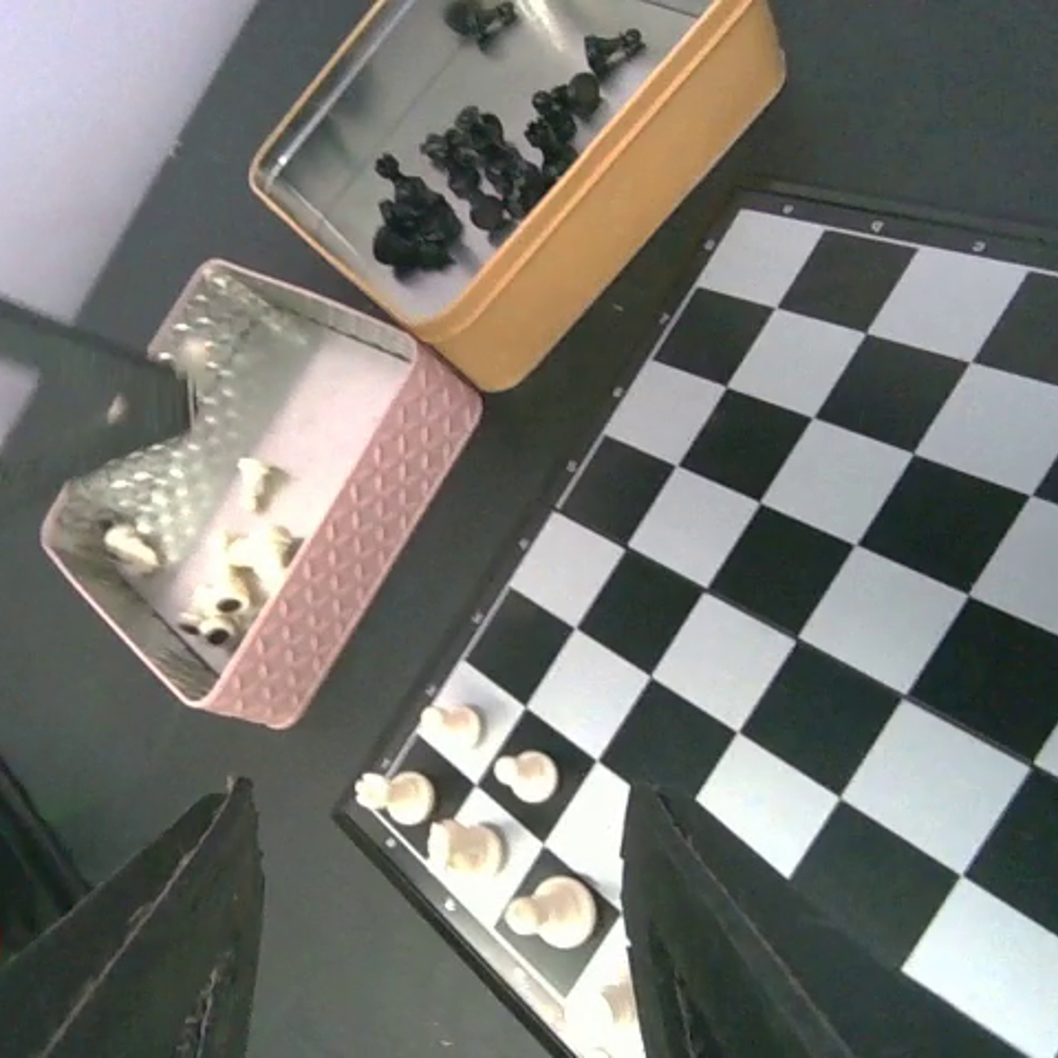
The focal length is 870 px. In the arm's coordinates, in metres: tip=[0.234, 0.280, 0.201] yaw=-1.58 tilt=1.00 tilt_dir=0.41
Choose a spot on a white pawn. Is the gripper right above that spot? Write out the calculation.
White pawn: pixel (560, 913)
Going straight down, the gripper lands at: (784, 882)
Gap right in the picture ~ -0.061 m
Gap up in the picture ~ -0.008 m
Picture right, in the arm's axes = (cos(yaw), sin(yaw)) = (cos(-1.58), sin(-1.58)) = (-0.009, -1.000)
Picture up, in the arm's axes = (-sin(yaw), cos(yaw)) = (1.000, -0.009)
Move = gap right * picture right + gap up * picture up = -0.061 * (-0.009, -1.000) + (-0.008) * (1.000, -0.009) = (-0.007, 0.061) m
Target = tip + move = (0.234, 0.280) + (-0.007, 0.061) = (0.227, 0.341) m
Distance to move = sqrt((-0.007)**2 + 0.061**2) = 0.061 m
Lined up (within 0.02 m)? 0.061 >= 0.02, so no
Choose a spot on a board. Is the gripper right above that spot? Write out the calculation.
Board: pixel (814, 600)
Going straight down, the gripper lands at: (784, 882)
Gap right in the picture ~ 0.020 m
Gap up in the picture ~ 0.076 m
Picture right, in the arm's axes = (cos(yaw), sin(yaw)) = (cos(-1.58), sin(-1.58)) = (-0.009, -1.000)
Picture up, in the arm's axes = (-sin(yaw), cos(yaw)) = (1.000, -0.009)
Move = gap right * picture right + gap up * picture up = 0.020 * (-0.009, -1.000) + 0.076 * (1.000, -0.009) = (0.076, -0.021) m
Target = tip + move = (0.234, 0.280) + (0.076, -0.021) = (0.310, 0.259) m
Distance to move = sqrt(0.076**2 + (-0.021)**2) = 0.079 m
Lined up (within 0.02 m)? 0.079 >= 0.02, so no
